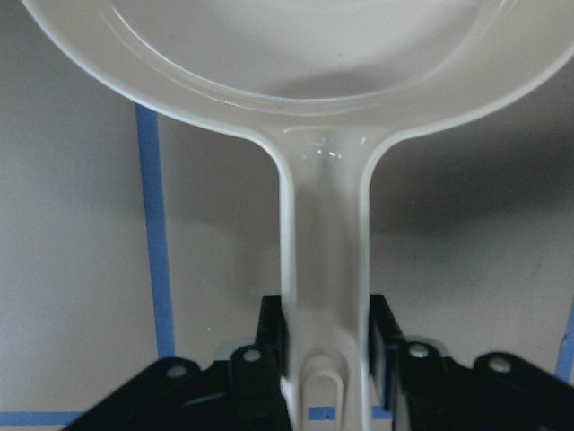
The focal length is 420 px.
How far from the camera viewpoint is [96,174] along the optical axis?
20.6 centimetres

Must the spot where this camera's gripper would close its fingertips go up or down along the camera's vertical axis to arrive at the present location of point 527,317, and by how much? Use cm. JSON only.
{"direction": "down", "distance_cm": 2.1}

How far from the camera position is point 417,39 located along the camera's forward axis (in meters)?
0.20

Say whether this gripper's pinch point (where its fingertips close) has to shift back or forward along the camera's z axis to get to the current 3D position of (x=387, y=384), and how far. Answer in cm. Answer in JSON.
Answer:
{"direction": "back", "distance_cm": 3.6}

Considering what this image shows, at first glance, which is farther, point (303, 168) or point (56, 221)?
point (56, 221)

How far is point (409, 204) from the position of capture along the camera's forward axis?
22.0 cm

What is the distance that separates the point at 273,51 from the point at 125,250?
0.12 meters

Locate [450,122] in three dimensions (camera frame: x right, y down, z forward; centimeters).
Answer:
(5.7, -3.3, 15.2)

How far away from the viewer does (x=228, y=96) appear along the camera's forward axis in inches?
7.56

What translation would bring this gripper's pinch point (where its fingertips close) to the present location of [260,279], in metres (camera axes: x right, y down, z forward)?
(-0.030, -0.003, 0.068)

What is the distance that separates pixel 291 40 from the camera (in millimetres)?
195

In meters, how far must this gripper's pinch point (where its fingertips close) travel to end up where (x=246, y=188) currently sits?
0.08

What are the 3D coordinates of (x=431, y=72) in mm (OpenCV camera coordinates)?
(66, -69, 202)

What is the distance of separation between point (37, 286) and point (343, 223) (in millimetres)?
172

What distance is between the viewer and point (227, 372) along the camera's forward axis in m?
0.10

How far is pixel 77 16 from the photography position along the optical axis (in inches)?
6.24

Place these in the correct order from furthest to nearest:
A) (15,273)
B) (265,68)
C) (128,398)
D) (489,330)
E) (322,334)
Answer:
(489,330) → (15,273) → (265,68) → (322,334) → (128,398)

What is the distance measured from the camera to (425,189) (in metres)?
0.22

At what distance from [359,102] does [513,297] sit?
144 millimetres

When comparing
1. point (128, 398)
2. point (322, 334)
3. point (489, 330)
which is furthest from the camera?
point (489, 330)

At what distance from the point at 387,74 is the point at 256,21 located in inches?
2.62

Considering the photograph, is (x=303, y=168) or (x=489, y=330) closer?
(x=303, y=168)

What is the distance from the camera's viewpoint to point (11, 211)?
209 millimetres

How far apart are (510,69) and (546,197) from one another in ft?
0.29

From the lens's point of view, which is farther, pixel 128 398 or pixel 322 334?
pixel 322 334

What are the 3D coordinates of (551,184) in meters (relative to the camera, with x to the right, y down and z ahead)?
(0.136, -0.016, 0.221)

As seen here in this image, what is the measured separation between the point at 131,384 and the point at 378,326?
73 millimetres
